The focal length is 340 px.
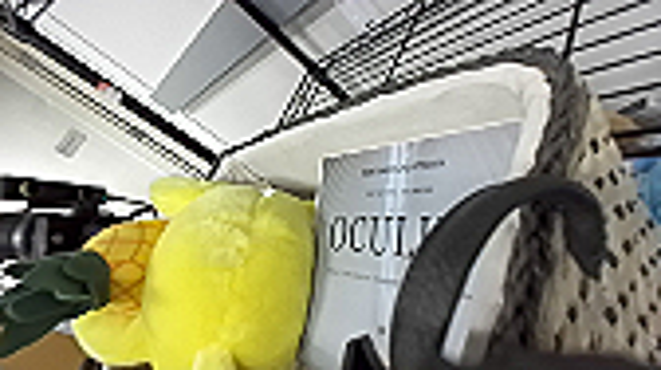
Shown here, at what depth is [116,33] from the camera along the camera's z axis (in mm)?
1129

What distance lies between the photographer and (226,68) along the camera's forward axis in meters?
1.009

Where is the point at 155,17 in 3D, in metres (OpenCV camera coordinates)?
(-0.468, -0.483, 0.966)

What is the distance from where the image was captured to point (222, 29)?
867 mm

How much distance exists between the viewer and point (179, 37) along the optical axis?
0.997 m

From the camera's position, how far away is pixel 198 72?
3.574 feet

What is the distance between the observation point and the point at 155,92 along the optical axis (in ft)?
4.413

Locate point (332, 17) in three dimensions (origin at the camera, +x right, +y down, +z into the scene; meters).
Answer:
(0.025, -0.374, 0.752)

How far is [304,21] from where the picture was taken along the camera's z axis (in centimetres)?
79.5

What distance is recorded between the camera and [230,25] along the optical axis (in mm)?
841

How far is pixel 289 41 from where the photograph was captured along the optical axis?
0.790 metres

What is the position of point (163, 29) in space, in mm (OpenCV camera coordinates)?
(-459, -462, 995)
